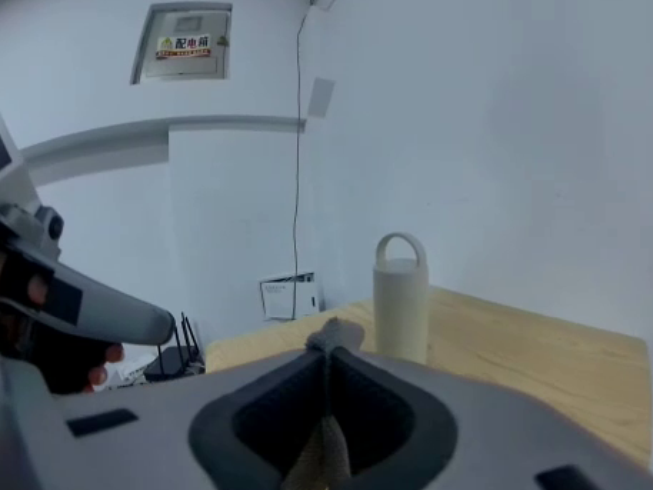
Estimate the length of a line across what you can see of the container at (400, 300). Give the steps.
Real size ≈ 5.7 cm
Edge pixels: (373, 297), (429, 297)
Size in the image = 429 - 373 = 56 px
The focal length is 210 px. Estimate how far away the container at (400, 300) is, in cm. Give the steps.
Depth = focal length × real size / size in the image = 210 × 5.7 / 56 = 21.4 cm
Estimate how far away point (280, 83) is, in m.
0.92
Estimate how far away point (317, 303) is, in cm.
100.5
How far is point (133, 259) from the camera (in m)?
0.83
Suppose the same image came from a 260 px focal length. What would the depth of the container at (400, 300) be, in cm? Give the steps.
Depth = focal length × real size / size in the image = 260 × 5.7 / 56 = 26.5 cm
